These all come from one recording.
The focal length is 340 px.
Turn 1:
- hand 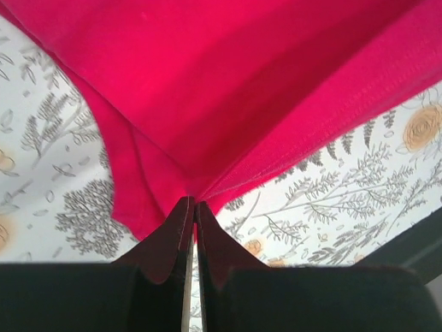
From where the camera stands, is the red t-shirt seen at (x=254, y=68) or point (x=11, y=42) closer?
point (x=11, y=42)

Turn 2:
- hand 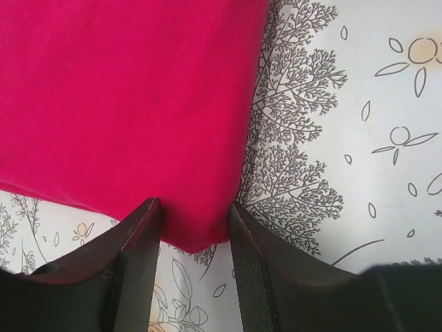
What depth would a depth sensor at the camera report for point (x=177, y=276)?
17cm

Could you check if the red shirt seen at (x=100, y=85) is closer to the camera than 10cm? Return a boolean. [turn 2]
false

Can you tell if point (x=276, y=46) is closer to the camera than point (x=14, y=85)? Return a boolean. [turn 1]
false

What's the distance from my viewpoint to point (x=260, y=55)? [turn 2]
15cm

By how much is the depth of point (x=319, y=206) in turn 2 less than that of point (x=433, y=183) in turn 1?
19cm

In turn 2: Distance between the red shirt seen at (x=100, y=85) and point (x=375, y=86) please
13cm

